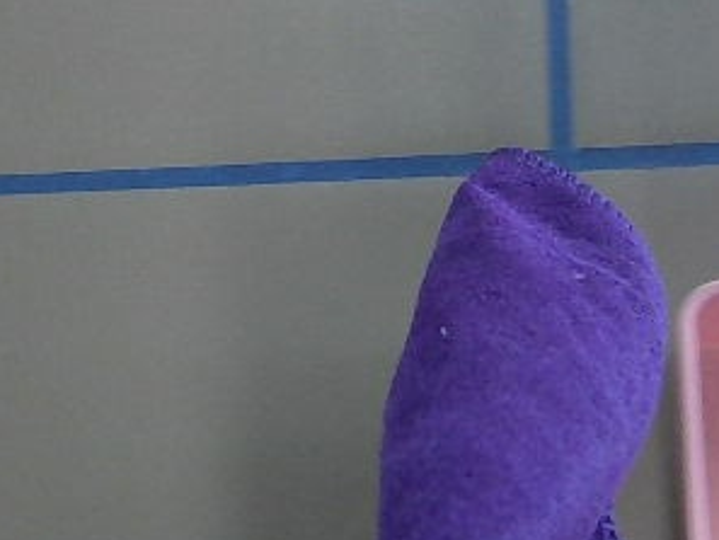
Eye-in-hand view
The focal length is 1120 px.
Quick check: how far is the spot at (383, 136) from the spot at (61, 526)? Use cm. 22.4
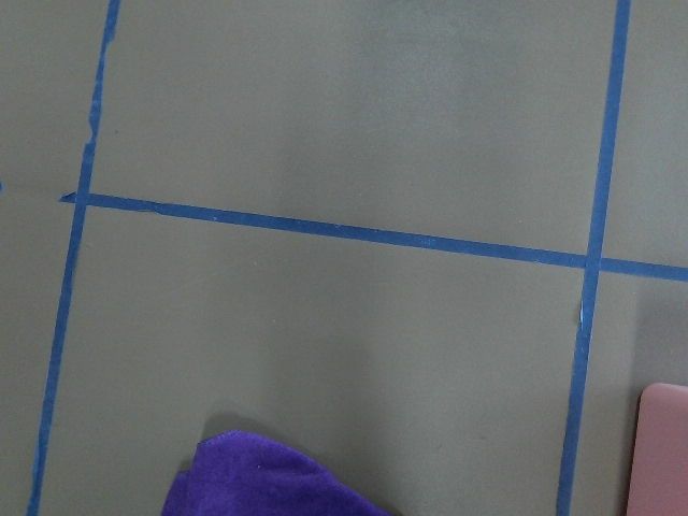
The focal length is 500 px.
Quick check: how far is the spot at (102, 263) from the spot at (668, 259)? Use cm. 43.5
